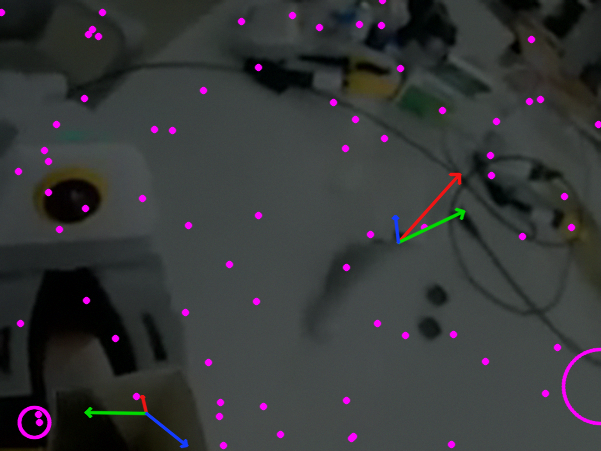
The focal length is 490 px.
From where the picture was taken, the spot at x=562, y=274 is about 676 mm away.
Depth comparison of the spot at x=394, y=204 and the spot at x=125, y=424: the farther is the spot at x=394, y=204.
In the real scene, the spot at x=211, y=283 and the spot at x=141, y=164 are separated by 171 mm, point to point.
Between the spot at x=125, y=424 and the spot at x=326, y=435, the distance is 229 mm.
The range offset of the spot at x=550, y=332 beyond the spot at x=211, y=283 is 210 mm.
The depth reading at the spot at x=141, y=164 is 189 mm.
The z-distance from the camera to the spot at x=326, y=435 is 306 mm.
